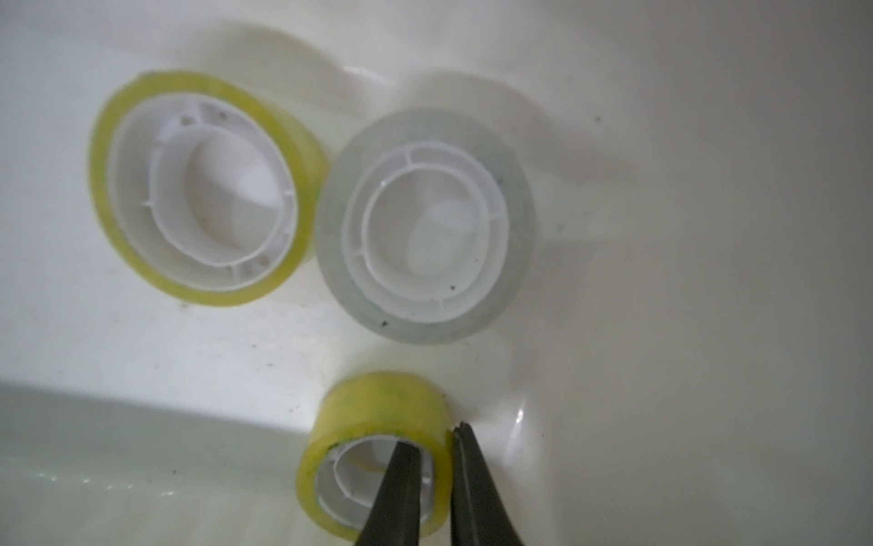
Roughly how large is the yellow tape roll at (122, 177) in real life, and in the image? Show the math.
Actual size: about 4.2 cm
Edge pixels: (174, 296), (226, 82)
Size in the image = sqrt((226 - 174)^2 + (296 - 82)^2) = 220 px
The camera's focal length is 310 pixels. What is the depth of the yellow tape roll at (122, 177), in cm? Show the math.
Depth = focal length * actual size / size in the image = 310 * 4.2 / 220 = 5.9 cm
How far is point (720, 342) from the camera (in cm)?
10.3
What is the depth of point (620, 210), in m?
0.086
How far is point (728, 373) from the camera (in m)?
0.107
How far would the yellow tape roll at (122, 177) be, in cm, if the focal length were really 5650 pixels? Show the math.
Depth = focal length * actual size / size in the image = 5650 * 4.2 / 220 = 107.9 cm
